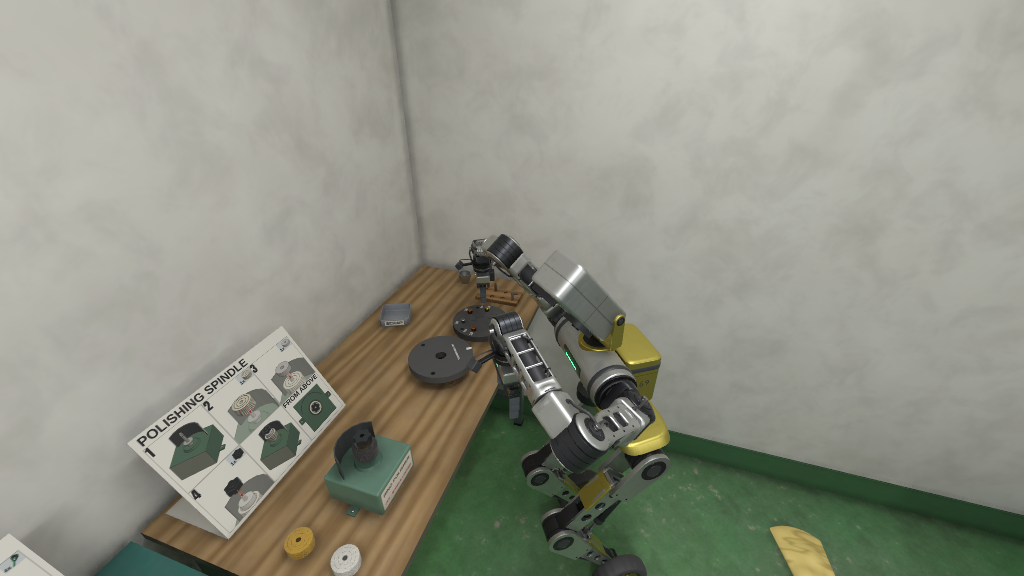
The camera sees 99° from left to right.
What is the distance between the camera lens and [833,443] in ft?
6.152

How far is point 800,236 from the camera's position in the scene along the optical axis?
4.947 ft

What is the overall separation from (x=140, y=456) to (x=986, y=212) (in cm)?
229.4

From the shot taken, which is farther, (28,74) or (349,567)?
(349,567)

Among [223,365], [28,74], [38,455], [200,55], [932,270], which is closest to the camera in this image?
[28,74]

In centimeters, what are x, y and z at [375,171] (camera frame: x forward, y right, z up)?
(163.0, -50.9, 43.5)

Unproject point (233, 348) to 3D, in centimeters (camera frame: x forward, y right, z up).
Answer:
(116.6, -74.4, -16.2)

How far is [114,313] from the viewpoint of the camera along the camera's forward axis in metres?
0.884

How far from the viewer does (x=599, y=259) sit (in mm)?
1793

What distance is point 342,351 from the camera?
5.035 feet

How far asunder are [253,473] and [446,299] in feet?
3.064

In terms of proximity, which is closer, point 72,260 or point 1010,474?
point 72,260

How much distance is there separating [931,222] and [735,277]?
22.53 inches

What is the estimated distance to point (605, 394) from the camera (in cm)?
110.4

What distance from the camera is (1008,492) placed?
173.4 cm

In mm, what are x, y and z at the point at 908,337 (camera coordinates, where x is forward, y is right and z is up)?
(1561, 1417, -177)

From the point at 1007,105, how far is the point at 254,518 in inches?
86.78

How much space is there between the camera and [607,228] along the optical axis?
1.715 meters

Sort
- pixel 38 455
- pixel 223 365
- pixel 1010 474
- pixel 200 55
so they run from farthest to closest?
pixel 1010 474 → pixel 223 365 → pixel 200 55 → pixel 38 455

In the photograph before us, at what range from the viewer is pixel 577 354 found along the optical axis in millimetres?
1196

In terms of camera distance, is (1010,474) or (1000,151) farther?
(1010,474)

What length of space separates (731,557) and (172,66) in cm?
237.3

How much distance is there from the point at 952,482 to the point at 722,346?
108.4 cm
